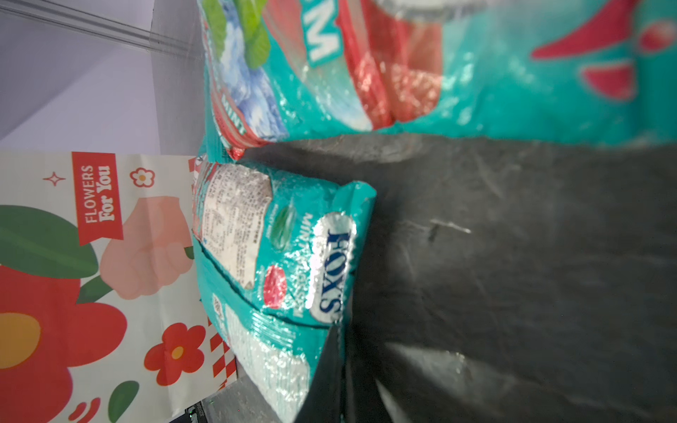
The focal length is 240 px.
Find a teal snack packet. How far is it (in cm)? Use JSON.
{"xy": [280, 225], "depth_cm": 8.6}
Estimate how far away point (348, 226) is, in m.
0.075
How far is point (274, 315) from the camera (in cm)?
8.8
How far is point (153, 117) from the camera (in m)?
0.630
